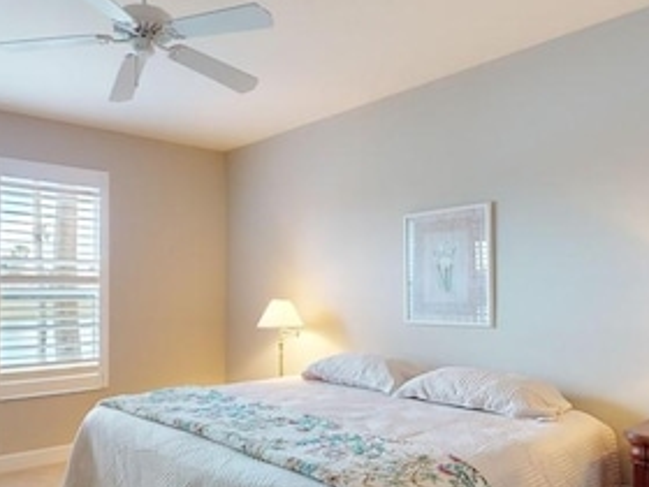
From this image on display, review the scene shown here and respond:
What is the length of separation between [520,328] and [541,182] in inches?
32.3

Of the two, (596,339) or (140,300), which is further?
(140,300)

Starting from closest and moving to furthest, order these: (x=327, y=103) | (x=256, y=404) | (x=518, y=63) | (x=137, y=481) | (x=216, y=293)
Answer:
1. (x=137, y=481)
2. (x=256, y=404)
3. (x=518, y=63)
4. (x=327, y=103)
5. (x=216, y=293)

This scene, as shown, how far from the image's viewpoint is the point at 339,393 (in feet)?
11.8

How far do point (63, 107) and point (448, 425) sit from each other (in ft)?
10.7

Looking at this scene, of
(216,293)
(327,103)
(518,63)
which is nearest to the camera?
(518,63)

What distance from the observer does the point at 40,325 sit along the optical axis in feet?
13.7

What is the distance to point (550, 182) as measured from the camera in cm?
357

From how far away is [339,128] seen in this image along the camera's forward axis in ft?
15.3

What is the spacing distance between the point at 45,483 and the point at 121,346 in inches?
49.8

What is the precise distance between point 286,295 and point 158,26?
2.92 meters

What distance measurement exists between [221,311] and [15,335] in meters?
1.92

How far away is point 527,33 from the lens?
345 centimetres

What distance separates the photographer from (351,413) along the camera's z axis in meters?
3.00

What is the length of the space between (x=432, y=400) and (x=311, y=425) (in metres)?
0.98

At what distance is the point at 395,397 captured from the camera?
352 cm

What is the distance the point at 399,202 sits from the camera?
167 inches

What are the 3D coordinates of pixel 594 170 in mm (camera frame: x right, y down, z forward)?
(1335, -354, 3422)

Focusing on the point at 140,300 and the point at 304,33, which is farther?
the point at 140,300

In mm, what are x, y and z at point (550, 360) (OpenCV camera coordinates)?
(1184, 657, 3494)

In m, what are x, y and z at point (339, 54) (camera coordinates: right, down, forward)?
(0.04, -1.05, 3.51)

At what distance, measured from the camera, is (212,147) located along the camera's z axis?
17.6ft
